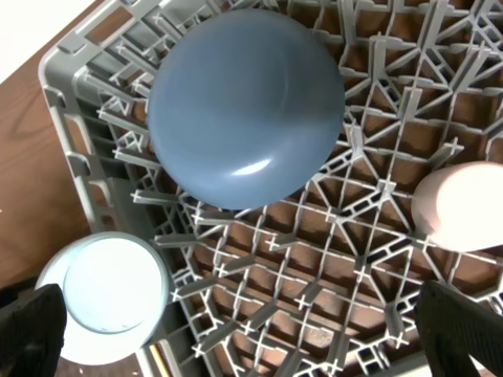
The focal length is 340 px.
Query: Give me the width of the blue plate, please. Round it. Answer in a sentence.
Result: I'd put it at 18 cm.
